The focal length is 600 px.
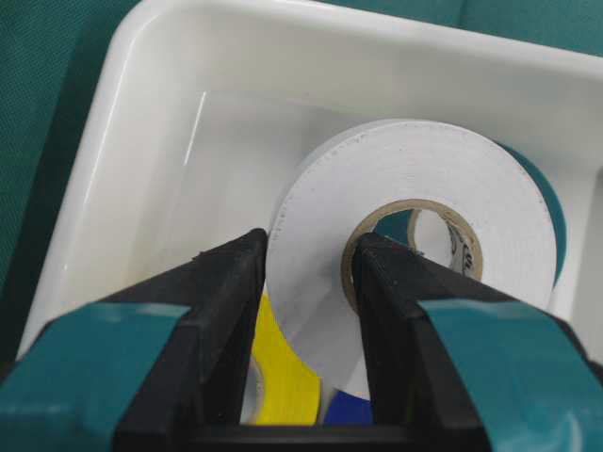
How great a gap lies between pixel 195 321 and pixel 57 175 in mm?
174

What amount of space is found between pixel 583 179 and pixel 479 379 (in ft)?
0.597

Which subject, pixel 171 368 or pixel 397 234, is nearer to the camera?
pixel 171 368

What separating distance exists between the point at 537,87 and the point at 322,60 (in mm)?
73

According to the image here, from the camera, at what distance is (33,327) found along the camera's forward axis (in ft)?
0.600

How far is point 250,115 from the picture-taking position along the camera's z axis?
0.235 m

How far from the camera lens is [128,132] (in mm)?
204

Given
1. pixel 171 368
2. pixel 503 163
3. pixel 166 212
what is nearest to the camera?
pixel 171 368

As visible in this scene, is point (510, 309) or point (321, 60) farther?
point (321, 60)

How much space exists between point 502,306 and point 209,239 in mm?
156

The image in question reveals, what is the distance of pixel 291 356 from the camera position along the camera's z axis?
0.662 ft

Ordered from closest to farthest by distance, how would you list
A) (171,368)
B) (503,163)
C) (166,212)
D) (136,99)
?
(171,368) → (503,163) → (136,99) → (166,212)

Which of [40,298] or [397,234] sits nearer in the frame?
[40,298]

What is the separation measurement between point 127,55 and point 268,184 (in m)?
0.068

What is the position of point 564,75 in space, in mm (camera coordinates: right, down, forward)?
(87, -46, 190)

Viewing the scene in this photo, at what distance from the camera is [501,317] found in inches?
3.20

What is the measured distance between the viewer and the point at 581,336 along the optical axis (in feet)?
0.722

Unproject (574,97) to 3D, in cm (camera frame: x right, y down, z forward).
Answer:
(9.3, -4.1, 19.7)

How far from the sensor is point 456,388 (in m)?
0.070

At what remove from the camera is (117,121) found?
197 millimetres

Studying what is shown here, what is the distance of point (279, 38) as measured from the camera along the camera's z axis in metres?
0.207

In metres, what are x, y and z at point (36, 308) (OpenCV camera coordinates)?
(-0.079, 0.027, 0.184)

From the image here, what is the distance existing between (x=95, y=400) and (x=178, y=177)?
0.561 ft
